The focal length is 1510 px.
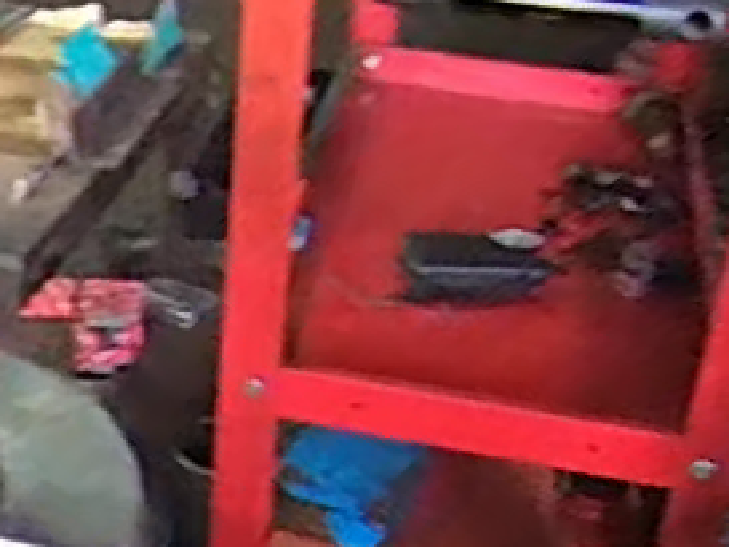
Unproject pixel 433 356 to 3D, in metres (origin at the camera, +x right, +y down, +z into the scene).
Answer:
(0.055, 0.067, 1.241)

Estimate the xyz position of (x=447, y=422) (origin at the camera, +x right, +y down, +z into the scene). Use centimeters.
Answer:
(5.4, 10.0, 102.0)

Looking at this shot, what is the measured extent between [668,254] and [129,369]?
616mm

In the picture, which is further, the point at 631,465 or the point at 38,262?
the point at 38,262

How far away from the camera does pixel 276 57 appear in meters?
0.916

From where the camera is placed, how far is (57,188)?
4.513 feet

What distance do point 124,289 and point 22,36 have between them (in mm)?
325

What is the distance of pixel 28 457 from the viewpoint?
429 mm

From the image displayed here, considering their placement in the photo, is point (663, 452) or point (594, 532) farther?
point (594, 532)

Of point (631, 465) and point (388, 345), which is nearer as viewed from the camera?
point (631, 465)

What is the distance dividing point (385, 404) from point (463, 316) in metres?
0.222

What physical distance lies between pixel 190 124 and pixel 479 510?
0.649 m

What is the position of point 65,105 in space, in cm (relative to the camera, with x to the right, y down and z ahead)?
(-29.1, -16.4, 145.4)

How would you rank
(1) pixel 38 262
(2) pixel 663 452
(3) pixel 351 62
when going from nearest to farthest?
1. (2) pixel 663 452
2. (1) pixel 38 262
3. (3) pixel 351 62

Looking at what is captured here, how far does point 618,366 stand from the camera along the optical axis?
4.211 ft

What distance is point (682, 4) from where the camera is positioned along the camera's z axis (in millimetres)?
857

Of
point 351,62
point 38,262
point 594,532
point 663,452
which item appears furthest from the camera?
point 351,62

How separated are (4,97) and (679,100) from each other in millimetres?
750

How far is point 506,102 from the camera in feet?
5.173

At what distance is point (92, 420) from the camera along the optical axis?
0.443 m

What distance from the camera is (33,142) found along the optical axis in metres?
1.434

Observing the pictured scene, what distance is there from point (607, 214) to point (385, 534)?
356 mm

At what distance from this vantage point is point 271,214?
3.212 ft
